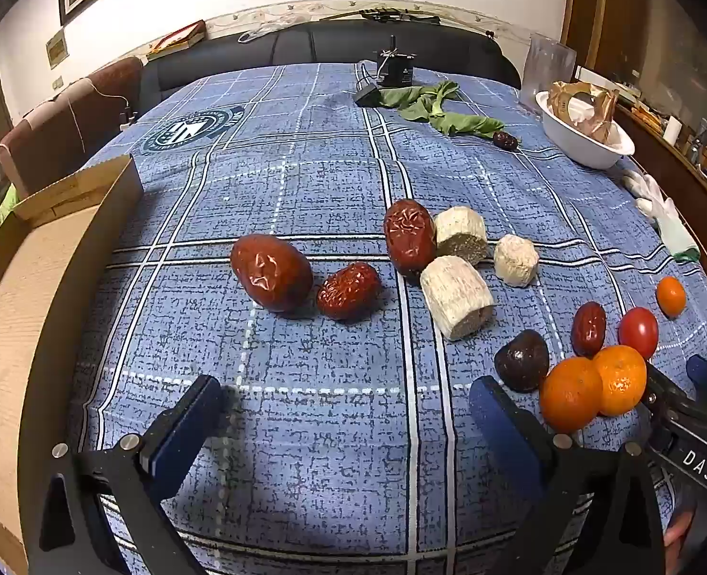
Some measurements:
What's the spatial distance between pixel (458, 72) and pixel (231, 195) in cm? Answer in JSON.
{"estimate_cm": 122.5}
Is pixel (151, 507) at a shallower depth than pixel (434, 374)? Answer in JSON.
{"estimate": true}
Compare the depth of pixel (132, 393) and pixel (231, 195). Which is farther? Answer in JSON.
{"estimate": "pixel (231, 195)"}
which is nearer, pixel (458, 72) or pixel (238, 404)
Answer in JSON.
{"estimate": "pixel (238, 404)"}
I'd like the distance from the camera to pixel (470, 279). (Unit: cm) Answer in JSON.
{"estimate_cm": 11.7}
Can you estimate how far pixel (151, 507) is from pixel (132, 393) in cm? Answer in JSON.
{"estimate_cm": 8.9}
